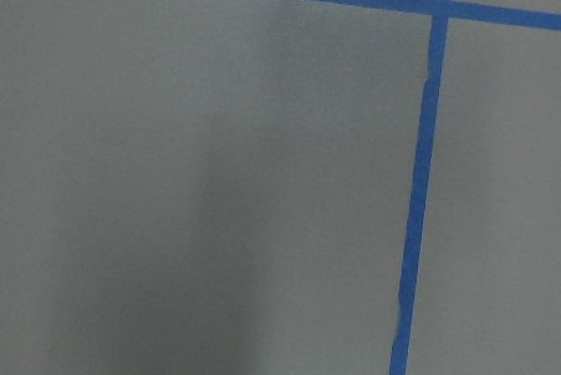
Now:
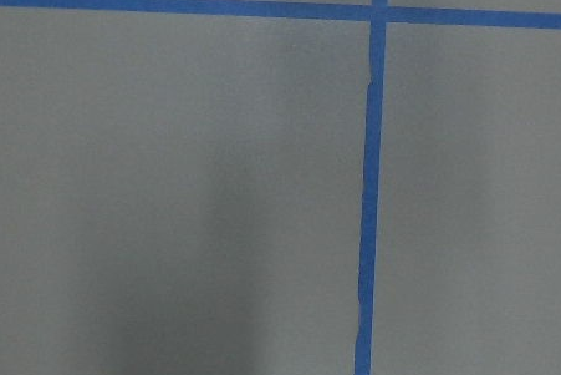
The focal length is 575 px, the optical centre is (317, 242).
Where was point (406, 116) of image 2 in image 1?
[461, 116]
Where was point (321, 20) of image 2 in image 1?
[381, 9]
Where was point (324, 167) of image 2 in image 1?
[372, 163]
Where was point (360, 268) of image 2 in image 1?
[402, 270]
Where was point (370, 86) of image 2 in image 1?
[426, 82]
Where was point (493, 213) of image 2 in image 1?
[542, 223]
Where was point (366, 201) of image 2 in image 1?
[413, 201]
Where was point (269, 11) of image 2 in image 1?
out of view
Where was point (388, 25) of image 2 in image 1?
[450, 21]
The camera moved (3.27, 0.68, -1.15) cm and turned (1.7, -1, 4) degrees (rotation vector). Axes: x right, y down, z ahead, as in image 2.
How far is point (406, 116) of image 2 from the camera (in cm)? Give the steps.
Match in image 1: (461, 116)
Lens distortion: small
Corrected for the turn = (461, 116) rotated by (-1.7, 1, -4) degrees = (462, 123)
Parallax in x = 462 - 406 = 56 px
Pixels from centre = 462 - 317 = 145 px
Depth = (focal length · move right - pixels from centre · move ahead) / parallax = (575 · 3.27 - 145 · (-1.15)) / 56 = (1880.25 - (-166.75)) / 56 = 2047 / 56 = 36.6 cm
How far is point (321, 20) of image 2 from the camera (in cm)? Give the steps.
Match in image 1: (381, 9)
Lens distortion: small
Corrected for the turn = (381, 9) rotated by (-1.7, 1, -4) degrees = (375, 24)
Parallax in x = 375 - 321 = 54 px
Pixels from centre = 375 - 317 = 58 px
Depth = (focal length · move right - pixels from centre · move ahead) / parallax = (575 · 3.27 - 58 · (-1.15)) / 54 = (1880.25 - (-66.7)) / 54 = 1946.95 / 54 = 36.1 cm
